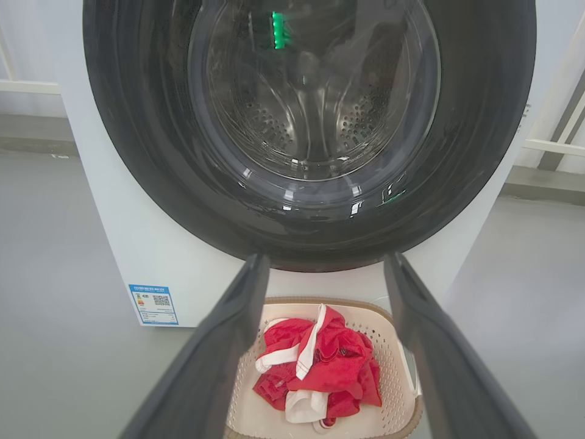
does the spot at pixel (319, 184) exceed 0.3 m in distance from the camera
yes
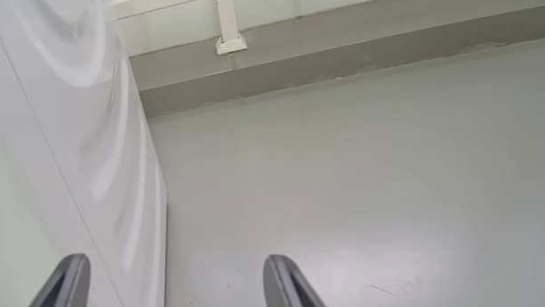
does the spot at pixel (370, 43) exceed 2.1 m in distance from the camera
no
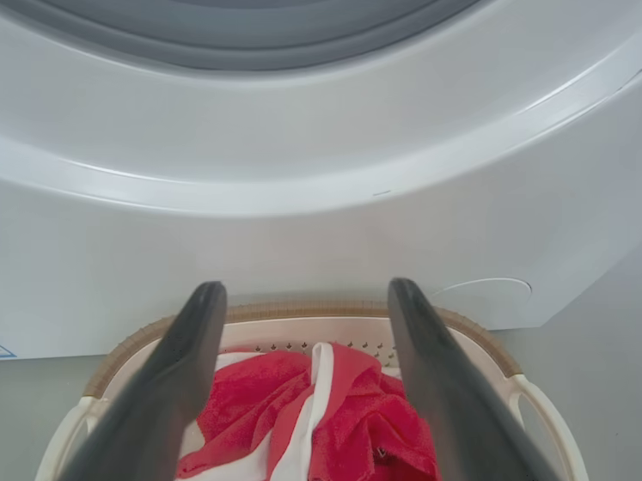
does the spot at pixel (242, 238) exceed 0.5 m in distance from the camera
no
